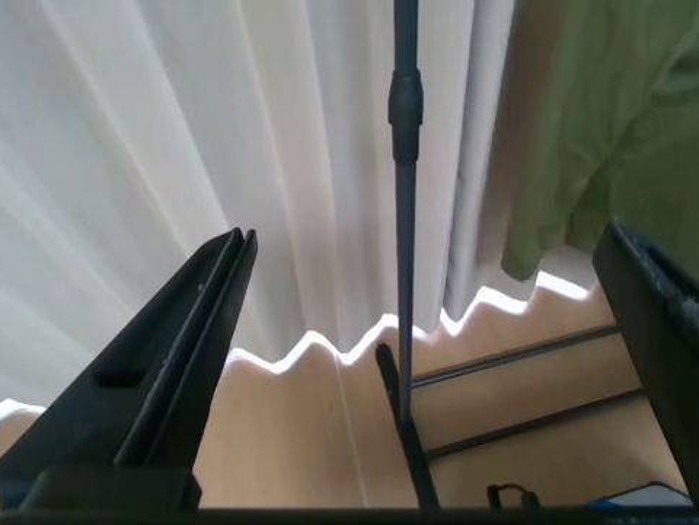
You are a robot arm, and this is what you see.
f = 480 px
is the camera less than 2000 mm away from point <597, 382>
True or false?
True.

Next, the distance between point <82, 296> and point <243, 391>. [millimeters] Reply in plain English.
Taking depth into account, point <82, 296> and point <243, 391> are 451 mm apart.

Compute the depth of point <83, 285> in camera coordinates. [millimeters] Reply in plain English.
The depth of point <83, 285> is 875 mm.

How far does point <447, 476> lie from the point of view of this shot (millimeters)? Reply in plain English.
Point <447, 476> appears at a camera distance of 1010 mm.

How far is point <243, 391> from me, looking through this camera (millimeters)? Reply in plain English.
From where the picture was taken, point <243, 391> is about 1196 mm away.

Tell me how far into the scene point <462, 56> sits, measured from the camera. [millimeters] Reply in plain English.
The z-distance from the camera to point <462, 56> is 626 mm.

Compare the depth of point <446, 45> and point <82, 296>. Which is farther? Reply in plain English.
Between point <446, 45> and point <82, 296>, the object deeper in the scene is point <82, 296>.

